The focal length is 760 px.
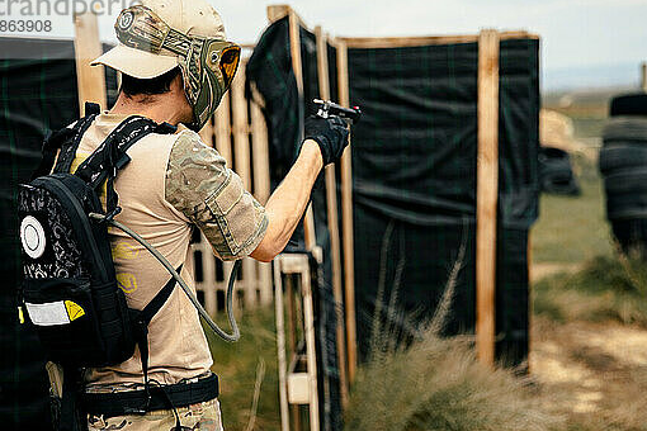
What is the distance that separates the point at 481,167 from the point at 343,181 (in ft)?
3.05

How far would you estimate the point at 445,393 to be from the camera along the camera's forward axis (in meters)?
4.16

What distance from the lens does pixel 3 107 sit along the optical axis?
3.43 m

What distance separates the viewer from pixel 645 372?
5236 mm

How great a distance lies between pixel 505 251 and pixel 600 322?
2227 millimetres

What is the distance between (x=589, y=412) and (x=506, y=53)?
2320 millimetres

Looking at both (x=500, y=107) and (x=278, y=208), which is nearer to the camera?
(x=278, y=208)

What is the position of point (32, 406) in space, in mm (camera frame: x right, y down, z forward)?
(-1358, 891, 3565)

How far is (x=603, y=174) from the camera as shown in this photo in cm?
751

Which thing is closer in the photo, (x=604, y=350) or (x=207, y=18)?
(x=207, y=18)

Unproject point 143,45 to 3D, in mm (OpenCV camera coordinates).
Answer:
(-432, -411, 1840)

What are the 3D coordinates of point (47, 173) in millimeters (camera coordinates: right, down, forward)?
(-716, -110, 1984)

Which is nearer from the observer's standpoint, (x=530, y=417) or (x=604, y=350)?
(x=530, y=417)

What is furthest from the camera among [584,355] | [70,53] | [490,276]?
[584,355]

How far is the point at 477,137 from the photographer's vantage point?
4.92 m

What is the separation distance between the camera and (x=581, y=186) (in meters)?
19.4

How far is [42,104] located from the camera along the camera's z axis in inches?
135

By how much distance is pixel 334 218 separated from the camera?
4129 mm

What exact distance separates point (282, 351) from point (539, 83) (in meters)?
2.71

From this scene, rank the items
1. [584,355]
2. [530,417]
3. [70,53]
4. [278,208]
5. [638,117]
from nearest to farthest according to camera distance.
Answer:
[278,208] < [70,53] < [530,417] < [584,355] < [638,117]

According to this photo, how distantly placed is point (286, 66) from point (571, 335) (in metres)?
4.31

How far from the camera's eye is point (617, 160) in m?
7.29

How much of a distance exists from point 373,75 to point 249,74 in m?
2.12
